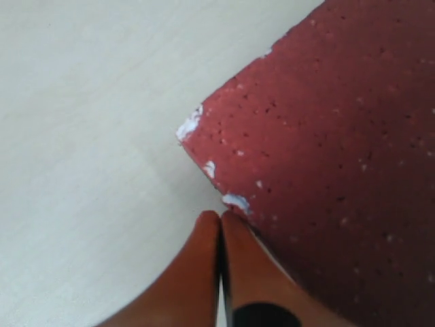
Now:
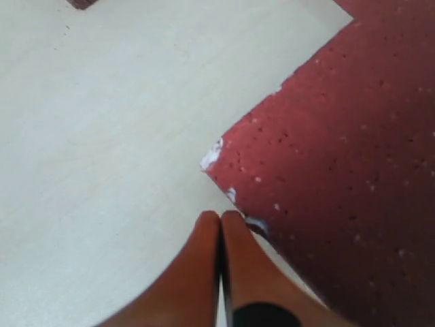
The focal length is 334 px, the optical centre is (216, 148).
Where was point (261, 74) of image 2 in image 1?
[259, 25]
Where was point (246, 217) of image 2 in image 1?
moved
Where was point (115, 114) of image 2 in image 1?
[91, 60]
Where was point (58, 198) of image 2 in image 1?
[22, 154]
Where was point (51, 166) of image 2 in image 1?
[15, 117]
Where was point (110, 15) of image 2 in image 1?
out of view
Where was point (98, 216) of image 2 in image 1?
[70, 175]
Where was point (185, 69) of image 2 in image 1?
[173, 13]
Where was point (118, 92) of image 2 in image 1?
[95, 36]
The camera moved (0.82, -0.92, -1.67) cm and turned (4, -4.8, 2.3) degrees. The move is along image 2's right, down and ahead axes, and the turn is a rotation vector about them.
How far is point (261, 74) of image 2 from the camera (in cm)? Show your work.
Match in image 1: (259, 25)
Lens distortion: small
With the camera's turn undone = (259, 25) rotated by (-4, 4.8, -2.3) degrees = (282, 47)
Parallax in y = 47 - 74 = -27 px
Pixels from centre = 47 - 148 = -101 px
Depth = (focal length · move down - pixels from centre · move ahead) / parallax = (334 · (-0.92) - (-101) · (-1.67)) / (-27) = (-307.28 - 168.67) / (-27) = -475.95 / (-27) = 17.6 cm
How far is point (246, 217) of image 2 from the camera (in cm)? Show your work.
Match in image 1: it moved, so can't triangulate
Depth by eye ≈ 11.1 cm
